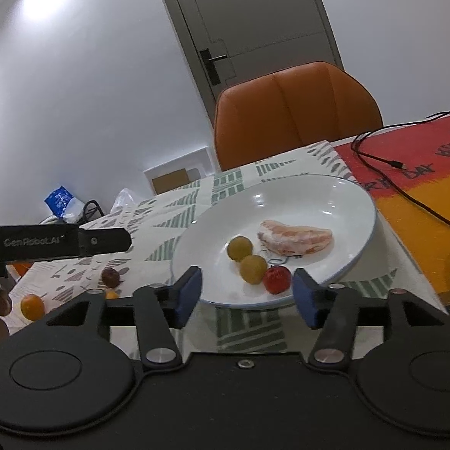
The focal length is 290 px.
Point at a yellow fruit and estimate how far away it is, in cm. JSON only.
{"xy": [253, 267], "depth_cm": 25.1}
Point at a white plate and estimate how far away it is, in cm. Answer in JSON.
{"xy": [321, 201], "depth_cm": 31.3}
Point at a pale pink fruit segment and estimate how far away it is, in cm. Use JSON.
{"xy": [283, 239], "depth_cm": 27.3}
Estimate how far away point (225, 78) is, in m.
1.59
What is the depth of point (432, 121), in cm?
48.2
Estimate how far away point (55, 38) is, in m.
1.39
